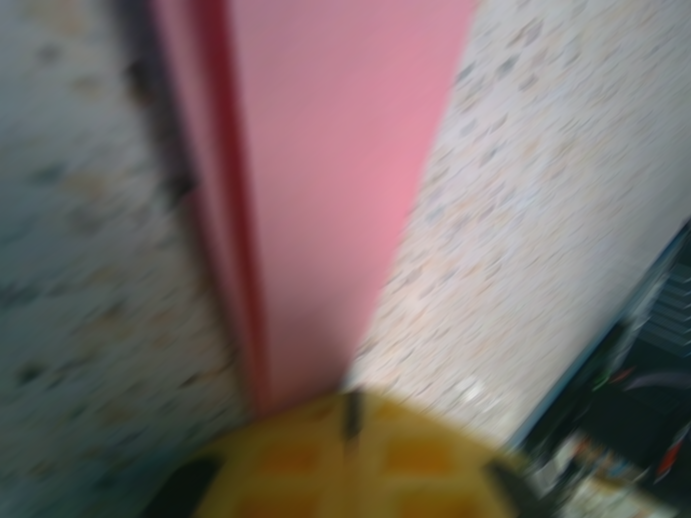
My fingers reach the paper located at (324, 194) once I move 0.004 meters to the left, 0.054 meters up and 0.012 meters back.
